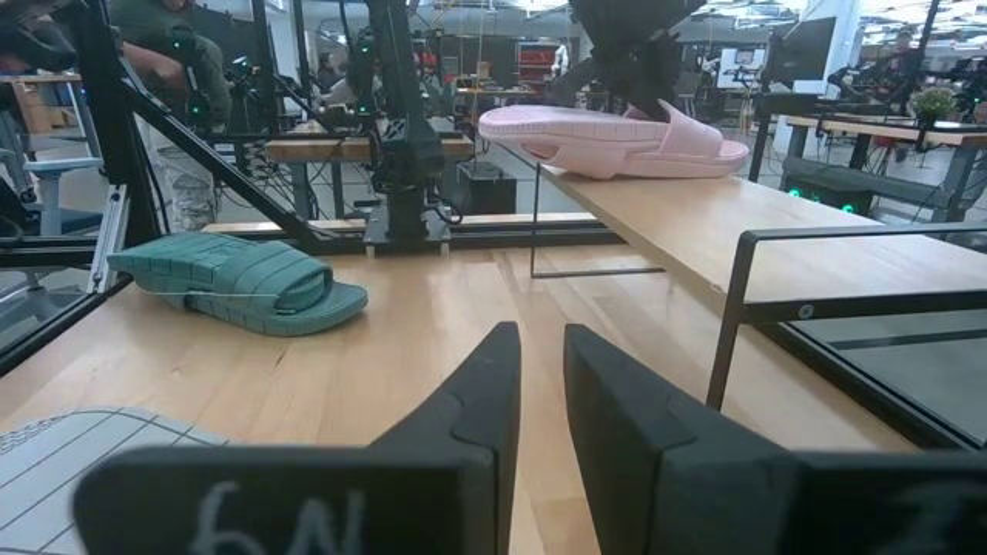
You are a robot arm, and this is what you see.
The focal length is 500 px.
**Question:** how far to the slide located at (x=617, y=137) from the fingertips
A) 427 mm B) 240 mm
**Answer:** A)

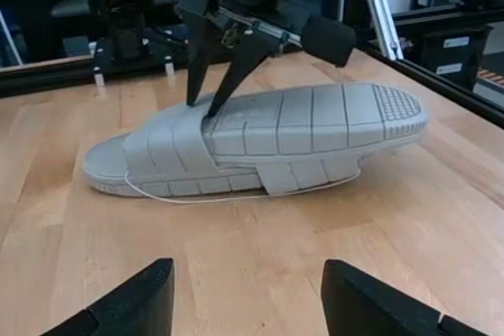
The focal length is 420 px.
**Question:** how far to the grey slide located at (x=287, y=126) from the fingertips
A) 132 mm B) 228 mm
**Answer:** B)

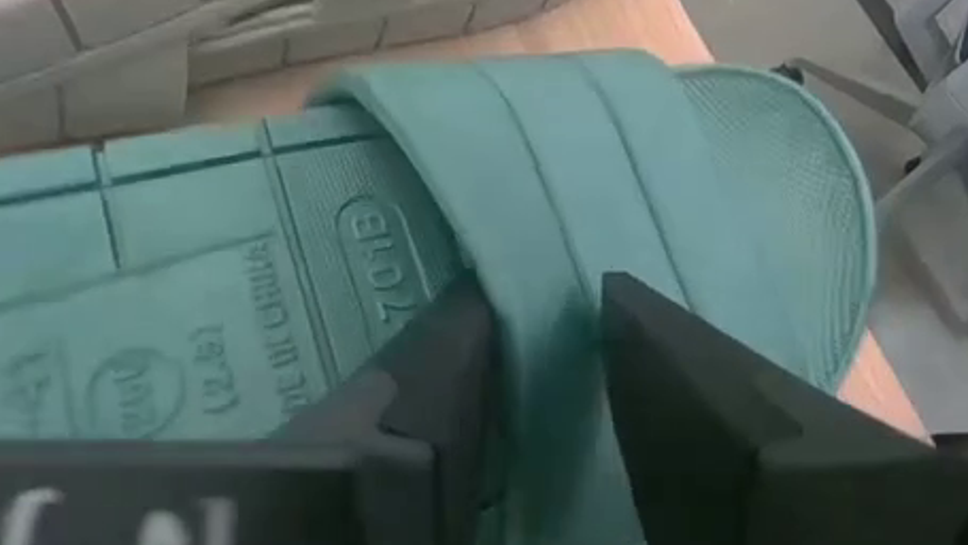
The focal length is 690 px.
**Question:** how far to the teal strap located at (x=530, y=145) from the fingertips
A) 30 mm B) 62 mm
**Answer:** A)

